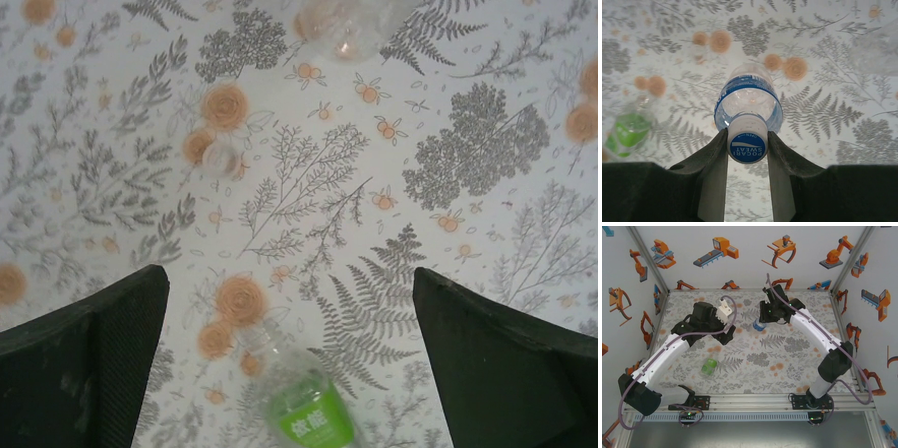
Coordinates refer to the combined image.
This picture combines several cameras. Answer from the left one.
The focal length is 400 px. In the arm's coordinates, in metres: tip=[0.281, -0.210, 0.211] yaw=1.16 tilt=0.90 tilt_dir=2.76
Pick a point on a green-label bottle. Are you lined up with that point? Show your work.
Green-label bottle: pixel (307, 412)
Where the gripper would land if it went straight down: (302, 251)
Error right in the image ≈ 0.005 m
Error up in the image ≈ -0.118 m
Image right, in the arm's axes = (cos(yaw), sin(yaw)) = (cos(1.16), sin(1.16)) = (0.399, 0.917)
Image up, in the arm's axes = (-sin(yaw), cos(yaw)) = (-0.917, 0.399)
Move = error right × image right + error up × image up = 0.005 × (0.399, 0.917) + (-0.118) × (-0.917, 0.399) = (0.110, -0.042) m
Goal = tip + move = (0.281, -0.210) + (0.110, -0.042) = (0.391, -0.252) m
Distance to move = √(0.110² + (-0.042)²) = 0.118 m
Lined up (within 0.02 m)? 0.118 ≥ 0.02, so no
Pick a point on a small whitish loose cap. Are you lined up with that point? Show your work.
Small whitish loose cap: pixel (218, 160)
Where the gripper would land if it went straight down: (302, 251)
Error right in the image ≈ -0.073 m
Error up in the image ≈ 0.080 m
Image right, in the arm's axes = (cos(yaw), sin(yaw)) = (cos(1.16), sin(1.16)) = (0.399, 0.917)
Image up, in the arm's axes = (-sin(yaw), cos(yaw)) = (-0.917, 0.399)
Move = error right × image right + error up × image up = -0.073 × (0.399, 0.917) + 0.080 × (-0.917, 0.399) = (-0.102, -0.035) m
Goal = tip + move = (0.281, -0.210) + (-0.102, -0.035) = (0.179, -0.245) m
Distance to move = √((-0.102)² + (-0.035)²) = 0.108 m
Lined up (within 0.02 m)? 0.108 ≥ 0.02, so no
